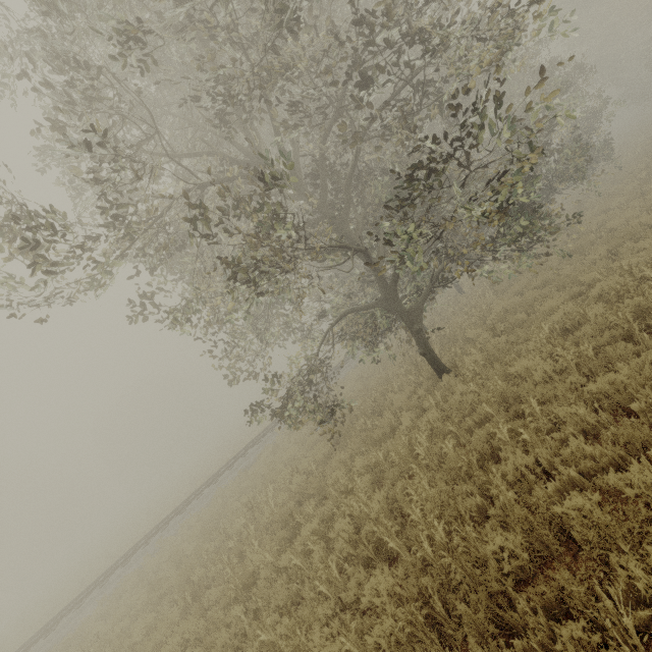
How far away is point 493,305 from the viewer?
13.0 metres

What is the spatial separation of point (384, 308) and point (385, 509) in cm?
571

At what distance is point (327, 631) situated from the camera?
4723 mm

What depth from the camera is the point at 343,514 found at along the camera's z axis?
7043 mm

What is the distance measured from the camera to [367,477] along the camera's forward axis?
7.98m

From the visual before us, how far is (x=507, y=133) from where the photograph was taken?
5.29 meters

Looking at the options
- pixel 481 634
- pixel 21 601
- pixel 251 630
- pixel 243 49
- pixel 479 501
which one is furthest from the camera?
pixel 21 601

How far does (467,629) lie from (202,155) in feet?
37.7

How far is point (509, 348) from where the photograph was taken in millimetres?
8953

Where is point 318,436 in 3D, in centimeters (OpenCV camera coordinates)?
(-34, 485, 1430)

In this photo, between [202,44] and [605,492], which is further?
[202,44]

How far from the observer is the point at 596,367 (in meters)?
6.05

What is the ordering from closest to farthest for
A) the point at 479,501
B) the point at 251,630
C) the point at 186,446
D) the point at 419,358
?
1. the point at 479,501
2. the point at 251,630
3. the point at 419,358
4. the point at 186,446

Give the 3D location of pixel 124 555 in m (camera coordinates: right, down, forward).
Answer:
(-11.13, 12.71, 18.03)

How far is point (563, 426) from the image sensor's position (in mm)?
5453

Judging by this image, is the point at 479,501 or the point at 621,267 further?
the point at 621,267

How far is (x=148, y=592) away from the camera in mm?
11109

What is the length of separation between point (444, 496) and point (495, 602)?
2046 millimetres

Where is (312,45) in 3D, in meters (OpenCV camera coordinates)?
(-0.30, -6.03, 7.00)

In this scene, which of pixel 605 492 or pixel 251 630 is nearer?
pixel 605 492
